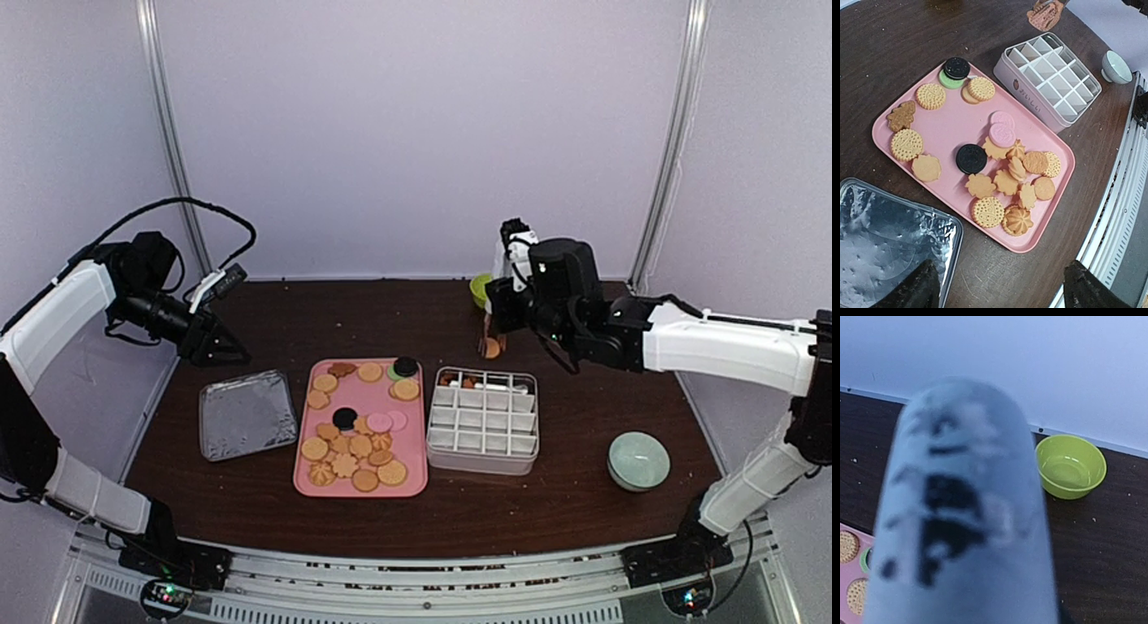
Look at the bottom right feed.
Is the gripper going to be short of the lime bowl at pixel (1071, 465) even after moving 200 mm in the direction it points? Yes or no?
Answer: yes
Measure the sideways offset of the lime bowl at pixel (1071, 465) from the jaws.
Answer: 150 mm right
